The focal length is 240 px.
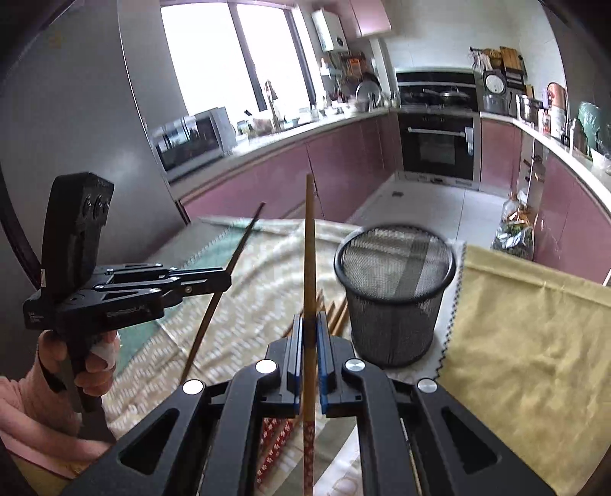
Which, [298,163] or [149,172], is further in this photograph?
[298,163]

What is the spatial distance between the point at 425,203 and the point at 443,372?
1935 millimetres

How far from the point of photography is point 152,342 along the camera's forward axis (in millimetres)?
272

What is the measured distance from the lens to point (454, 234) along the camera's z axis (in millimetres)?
1390

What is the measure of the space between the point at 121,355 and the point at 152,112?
1.299 metres

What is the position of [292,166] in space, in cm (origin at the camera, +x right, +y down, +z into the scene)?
(-7.3, -48.7, 108.9)

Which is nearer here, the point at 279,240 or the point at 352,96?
the point at 279,240

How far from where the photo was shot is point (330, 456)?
0.136 meters

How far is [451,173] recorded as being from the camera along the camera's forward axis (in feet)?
6.083

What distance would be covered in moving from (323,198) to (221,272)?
4.080 ft

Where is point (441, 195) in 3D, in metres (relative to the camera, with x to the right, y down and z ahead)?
(1.223, -0.629, 1.824)

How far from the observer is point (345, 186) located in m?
1.529

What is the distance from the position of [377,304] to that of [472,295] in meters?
0.161

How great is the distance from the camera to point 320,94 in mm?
1910

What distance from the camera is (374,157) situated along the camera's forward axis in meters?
1.801

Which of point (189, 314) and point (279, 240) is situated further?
point (279, 240)

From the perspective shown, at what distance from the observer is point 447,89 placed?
1.520m

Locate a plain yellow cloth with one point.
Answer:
(516,343)
